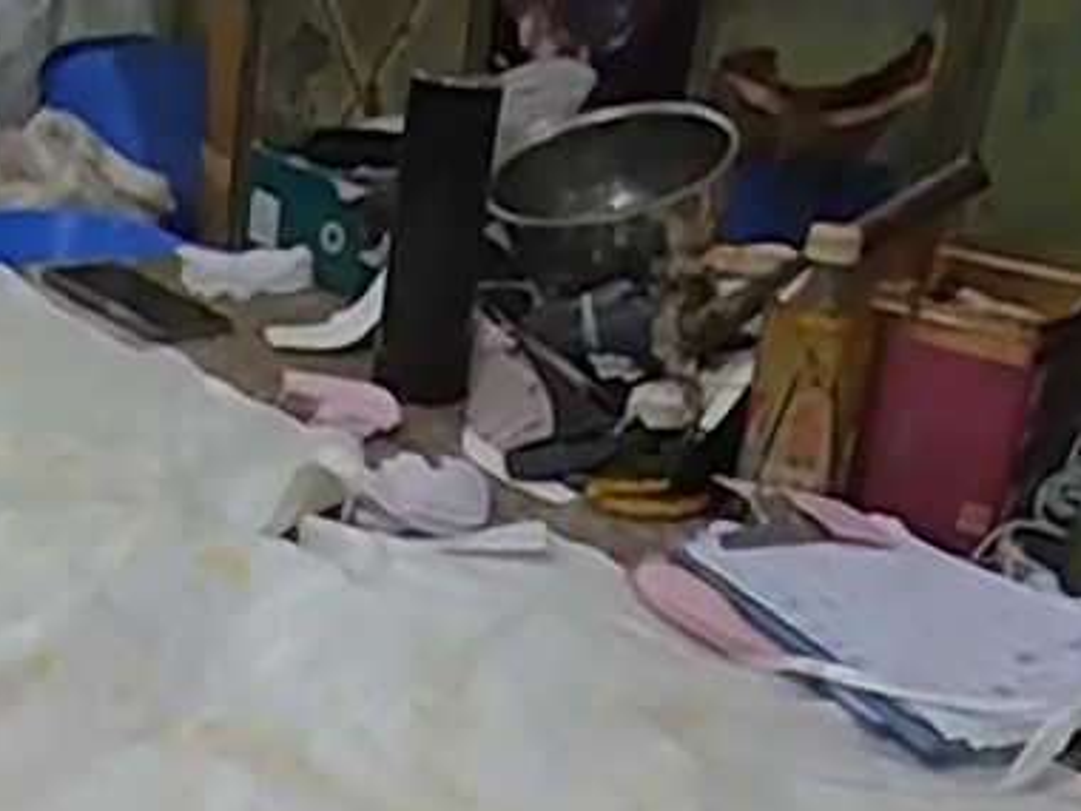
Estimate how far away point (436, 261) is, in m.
1.11
